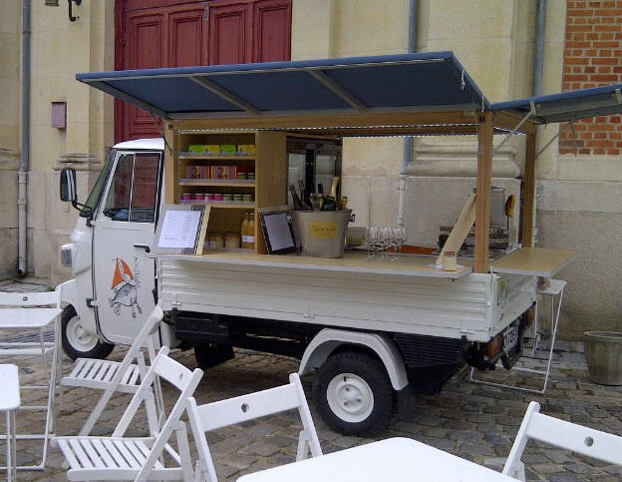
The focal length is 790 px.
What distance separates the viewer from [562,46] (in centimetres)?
807

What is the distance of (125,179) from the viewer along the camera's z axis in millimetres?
6383

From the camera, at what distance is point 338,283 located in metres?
5.21

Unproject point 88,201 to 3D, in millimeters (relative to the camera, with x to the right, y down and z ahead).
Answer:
(-1840, -329, 6539)

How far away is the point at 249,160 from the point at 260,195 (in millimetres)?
294

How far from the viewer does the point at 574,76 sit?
8062 millimetres

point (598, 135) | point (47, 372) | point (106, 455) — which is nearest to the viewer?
point (106, 455)

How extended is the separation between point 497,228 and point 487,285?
4.04ft

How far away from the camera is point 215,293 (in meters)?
5.62

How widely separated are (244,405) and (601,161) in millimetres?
5897

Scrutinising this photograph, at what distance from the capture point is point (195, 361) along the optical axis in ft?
22.7

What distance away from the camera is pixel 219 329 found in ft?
18.5

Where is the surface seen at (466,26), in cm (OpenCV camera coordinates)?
(158, -218, 805)

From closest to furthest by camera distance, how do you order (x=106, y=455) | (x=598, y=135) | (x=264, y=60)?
1. (x=106, y=455)
2. (x=598, y=135)
3. (x=264, y=60)

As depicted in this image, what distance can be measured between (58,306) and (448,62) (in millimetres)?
2991

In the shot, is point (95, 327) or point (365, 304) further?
point (95, 327)

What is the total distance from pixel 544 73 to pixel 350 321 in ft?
14.1

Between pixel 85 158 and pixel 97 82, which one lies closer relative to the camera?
pixel 97 82

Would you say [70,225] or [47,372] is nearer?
[47,372]

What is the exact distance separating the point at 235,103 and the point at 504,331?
2.44 metres

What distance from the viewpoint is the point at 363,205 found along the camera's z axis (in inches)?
344

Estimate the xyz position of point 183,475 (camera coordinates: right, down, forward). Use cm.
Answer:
(-56, 103, 347)

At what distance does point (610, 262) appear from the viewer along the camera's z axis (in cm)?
782
